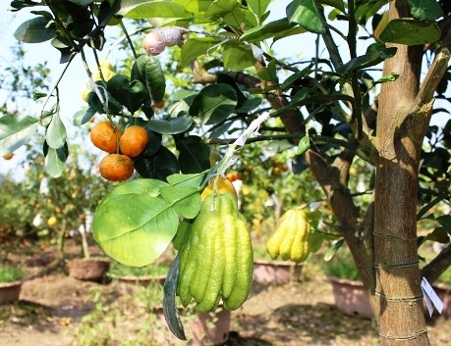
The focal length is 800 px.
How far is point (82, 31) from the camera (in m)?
1.399
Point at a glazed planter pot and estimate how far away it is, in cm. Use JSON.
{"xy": [197, 328], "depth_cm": 403.5}
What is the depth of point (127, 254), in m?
1.101
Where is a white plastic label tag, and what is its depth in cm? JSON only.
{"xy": [430, 297], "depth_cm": 153.6}
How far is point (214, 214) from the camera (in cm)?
118.3
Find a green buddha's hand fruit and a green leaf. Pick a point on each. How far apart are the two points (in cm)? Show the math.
Green buddha's hand fruit: at (216, 257), depth ~ 117.5 cm
Green leaf: at (135, 227), depth ~ 111.1 cm
Offset in the image plane ~ 12.2 cm
Depth offset = 117.5 - 111.1 = 6.4 cm
Total distance = sqrt(offset in the image plane**2 + depth offset**2) = sqrt(12.2**2 + 6.4**2) = 13.8 cm
